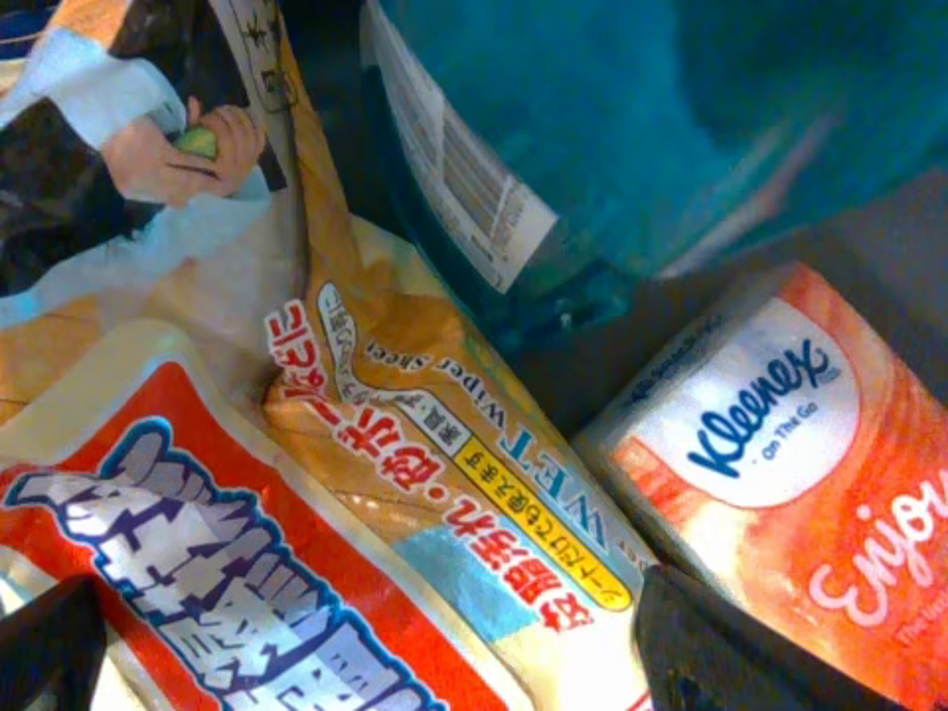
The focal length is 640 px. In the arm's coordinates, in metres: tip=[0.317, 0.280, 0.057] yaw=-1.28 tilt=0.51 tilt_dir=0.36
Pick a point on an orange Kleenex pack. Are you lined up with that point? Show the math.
Orange Kleenex pack: at (816, 474)
Going straight down, the gripper lands at: (374, 583)
Offset right in the image ≈ 0.071 m
Offset up in the image ≈ 0.015 m
Image right, in the arm's axes = (cos(yaw), sin(yaw)) = (cos(-1.28), sin(-1.28)) = (0.287, -0.958)
Image up, in the arm's axes = (-sin(yaw), cos(yaw)) = (0.958, 0.287)
Move = offset right * image right + offset up * image up = 0.071 * (0.287, -0.958) + 0.015 * (0.958, 0.287) = (0.035, -0.064) m
Goal = tip + move = (0.317, 0.280) + (0.035, -0.064) = (0.352, 0.216) m
Length of the move = sqrt(0.035^2 + (-0.064)^2) = 0.073 m
Lined up (within 0.02 m)? 0.073 >= 0.02, so no
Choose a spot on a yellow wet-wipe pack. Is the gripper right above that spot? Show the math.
Yellow wet-wipe pack: at (437, 534)
Going straight down, the gripper lands at: (374, 583)
Offset right in the image ≈ 0.010 m
Offset up in the image ≈ 0.008 m
Image right, in the arm's axes = (cos(yaw), sin(yaw)) = (cos(-1.28), sin(-1.28)) = (0.287, -0.958)
Image up, in the arm's axes = (-sin(yaw), cos(yaw)) = (0.958, 0.287)
Move = offset right * image right + offset up * image up = 0.010 * (0.287, -0.958) + 0.008 * (0.958, 0.287) = (0.011, -0.007) m
Goal = tip + move = (0.317, 0.280) + (0.011, -0.007) = (0.328, 0.273) m
Length of the move = sqrt(0.011^2 + (-0.007)^2) = 0.013 m
Lined up (within 0.02 m)? 0.013 < 0.02, so yes
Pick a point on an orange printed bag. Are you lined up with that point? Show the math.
Orange printed bag: at (6, 198)
Going straight down, the gripper lands at: (374, 583)
Offset right in the image ≈ -0.037 m
Offset up in the image ≈ 0.049 m
Image right, in the arm's axes = (cos(yaw), sin(yaw)) = (cos(-1.28), sin(-1.28)) = (0.287, -0.958)
Image up, in the arm's axes = (-sin(yaw), cos(yaw)) = (0.958, 0.287)
Move = offset right * image right + offset up * image up = -0.037 * (0.287, -0.958) + 0.049 * (0.958, 0.287) = (0.036, 0.050) m
Goal = tip + move = (0.317, 0.280) + (0.036, 0.050) = (0.353, 0.330) m
Length of the move = sqrt(0.036^2 + 0.050^2) = 0.062 m
Lined up (within 0.02 m)? 0.062 >= 0.02, so no
